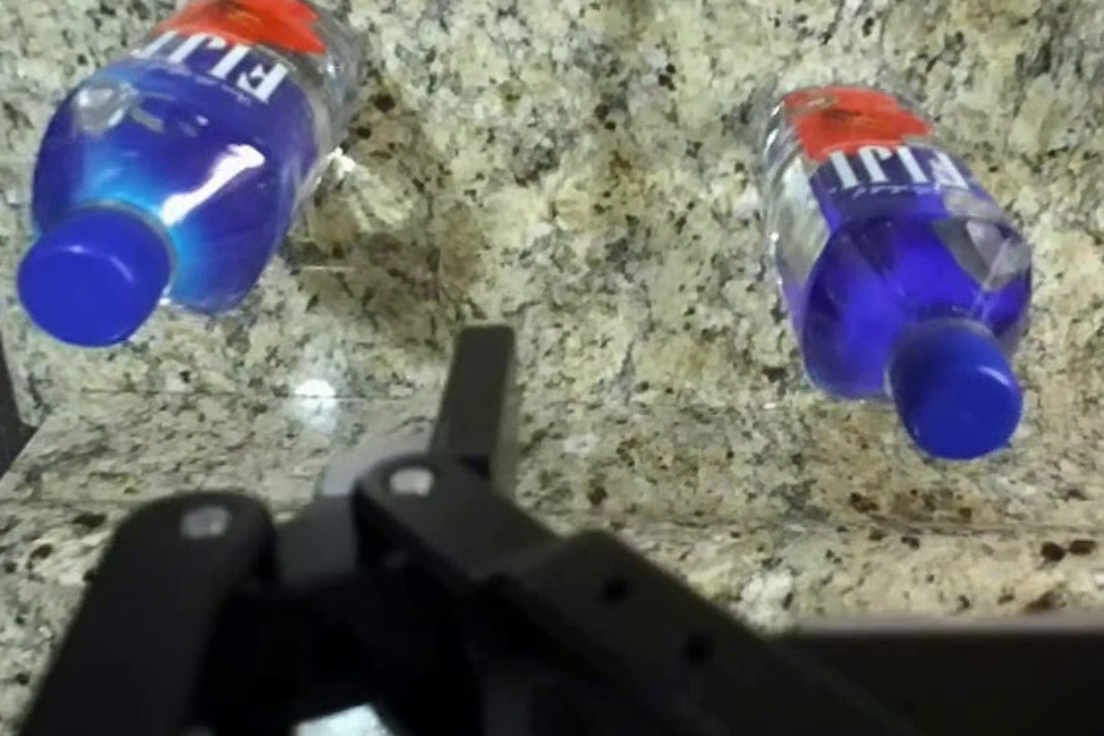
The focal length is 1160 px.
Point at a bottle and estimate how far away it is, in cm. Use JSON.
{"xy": [899, 252], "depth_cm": 31.3}
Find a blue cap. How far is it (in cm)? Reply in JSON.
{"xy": [97, 263], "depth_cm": 26.4}
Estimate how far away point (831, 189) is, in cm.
34.3
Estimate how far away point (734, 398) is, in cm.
49.5
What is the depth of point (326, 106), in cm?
36.6
